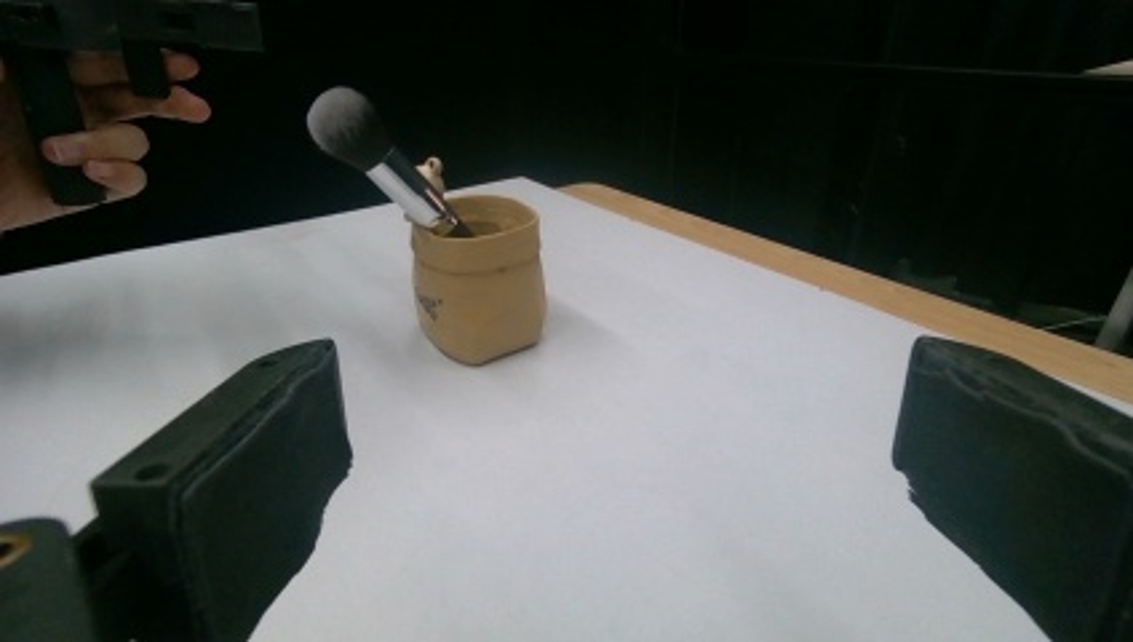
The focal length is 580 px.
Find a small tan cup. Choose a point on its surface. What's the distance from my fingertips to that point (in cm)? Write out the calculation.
Where the fingertips would meet: at (611, 354), depth ≈ 11.2 cm
Small tan cup: at (476, 274), depth ≈ 30.6 cm
Forward = object depth - fingertip depth = 30.6 - 11.2 = 19.4 cm
Right of the fingertips ≈ -5.5 cm
Down from the fingertips ≈ -3.1 cm
Total distance = √(forward² + right² + down²) = √(19.4² + (-5.5)² + (-3.1)²) = 20.4 cm
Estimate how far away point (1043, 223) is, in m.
1.648
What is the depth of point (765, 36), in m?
1.384
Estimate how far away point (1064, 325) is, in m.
1.645
